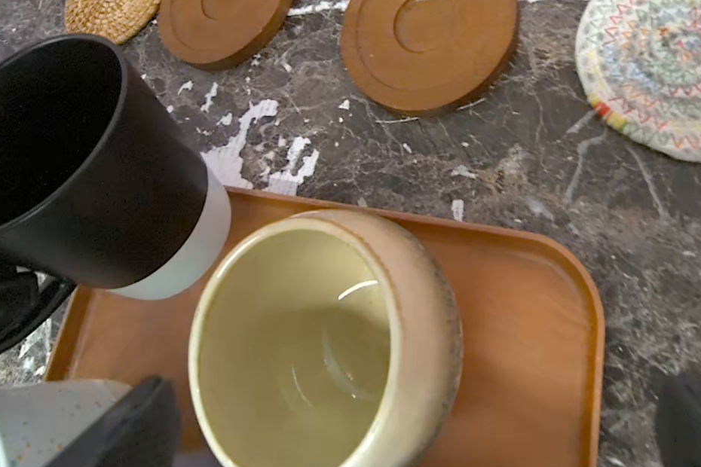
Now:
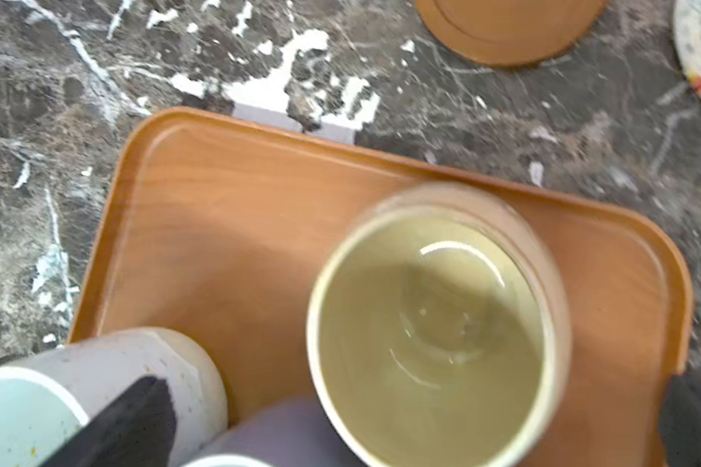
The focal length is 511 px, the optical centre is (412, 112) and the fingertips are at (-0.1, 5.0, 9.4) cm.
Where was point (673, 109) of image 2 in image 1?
[583, 136]
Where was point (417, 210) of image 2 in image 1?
[285, 223]
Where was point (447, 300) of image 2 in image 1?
[370, 341]
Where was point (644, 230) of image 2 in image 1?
[555, 254]
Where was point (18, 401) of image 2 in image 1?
out of view
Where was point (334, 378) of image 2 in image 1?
[215, 402]
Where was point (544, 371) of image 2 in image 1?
[390, 368]
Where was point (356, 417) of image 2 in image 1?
[233, 435]
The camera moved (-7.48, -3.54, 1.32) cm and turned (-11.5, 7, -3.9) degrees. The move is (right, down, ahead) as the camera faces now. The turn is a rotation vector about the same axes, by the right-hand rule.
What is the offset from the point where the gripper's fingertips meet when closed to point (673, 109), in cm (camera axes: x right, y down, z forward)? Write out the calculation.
Same point in image 1: (583, 136)
Lens distortion: small
With the camera's turn undone = (583, 136) rotated by (11.5, -7, 3.9) degrees = (518, 43)
Disparity in x = 518 − 673 = -155 px
Pixels from centre = 518 − 412 = 106 px
Depth = (focal length × move right − pixels from centre × move ahead) / disparity = (511 × (-7.48) − 106 × 1.32) / (-155) = (-3822.28 − 139.92) / (-155) = -3962.2 / (-155) = 25.6 cm
Right of the camera = (x − centre x) × depth / focal length = (673 − 412) × 25.6 / 511 = 13.1 cm
Down from the camera = (y − centre y) × depth / focal length = (109 − 112) × 25.6 / 511 = -0.2 cm
Offset = (right, down, depth) − fingertips = (13.1, -0.2, 25.6) − (-0.1, 5.0, 9.4) = (13.2, -5.2, 16.2) cm
Would closing now pinch that exact spot? no
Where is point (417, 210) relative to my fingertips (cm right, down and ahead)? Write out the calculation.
Same point in image 1: (285, 223)
Lens distortion: small
With the camera's turn undone = (285, 223) rotated by (11.5, -7, 3.9) degrees = (216, 110)
Disparity in x = 216 − 417 = -201 px
Pixels from centre = 216 − 412 = -196 px
Depth = (focal length × move right − pixels from centre × move ahead) / disparity = (511 × (-7.48) − (-196) × 1.32) / (-201) = (-3822.28 − (-258.72)) / (-201) = -3563.56 / (-201) = 17.7 cm
Right of the camera ≈ 0.1 cm
Down from the camera ≈ 3.2 cm
Offset = (right, down, depth) − fingertips = (0.1, 3.2, 17.7) − (-0.1, 5.0, 9.4) = (0.2, -1.8, 8.3) cm
Would closing now pinch that exact spot? no
